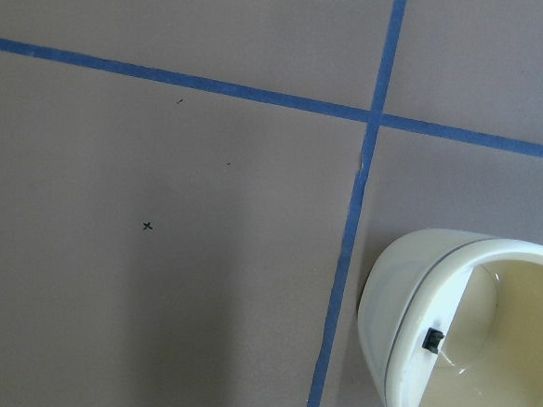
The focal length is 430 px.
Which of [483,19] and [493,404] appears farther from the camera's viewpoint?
[483,19]

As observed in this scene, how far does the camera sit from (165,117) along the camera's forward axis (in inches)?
14.08

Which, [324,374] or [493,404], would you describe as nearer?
[493,404]

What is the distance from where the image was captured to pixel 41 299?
0.366 meters

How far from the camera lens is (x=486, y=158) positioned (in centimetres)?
35.5

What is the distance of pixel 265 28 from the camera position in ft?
1.160

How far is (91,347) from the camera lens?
1.203ft

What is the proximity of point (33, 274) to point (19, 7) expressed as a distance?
8.83 inches

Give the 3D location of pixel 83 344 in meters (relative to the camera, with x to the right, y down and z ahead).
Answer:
(-0.161, 0.121, 0.367)

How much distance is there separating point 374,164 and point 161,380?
0.844 ft

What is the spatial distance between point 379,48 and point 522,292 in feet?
0.729

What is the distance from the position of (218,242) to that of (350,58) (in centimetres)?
18.8

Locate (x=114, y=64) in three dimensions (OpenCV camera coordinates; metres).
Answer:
(-0.130, -0.115, 0.356)

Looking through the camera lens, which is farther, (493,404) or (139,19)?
(139,19)

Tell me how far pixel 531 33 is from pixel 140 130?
0.330 metres

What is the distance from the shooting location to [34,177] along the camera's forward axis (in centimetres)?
36.2

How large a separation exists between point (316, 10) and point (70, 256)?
29.1 centimetres

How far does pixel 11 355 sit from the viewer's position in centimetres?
36.8

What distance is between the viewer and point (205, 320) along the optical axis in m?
0.364

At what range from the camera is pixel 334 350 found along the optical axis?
36.3cm

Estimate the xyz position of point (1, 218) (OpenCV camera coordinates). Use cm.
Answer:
(-22.9, 1.3, 36.4)
